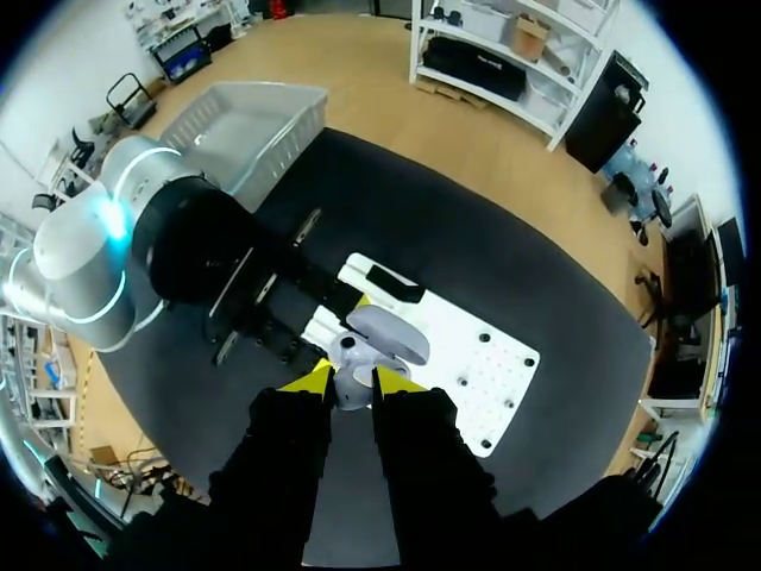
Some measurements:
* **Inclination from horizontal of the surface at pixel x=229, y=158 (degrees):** 2°
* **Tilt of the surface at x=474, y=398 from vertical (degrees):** 89°
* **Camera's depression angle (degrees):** 77°
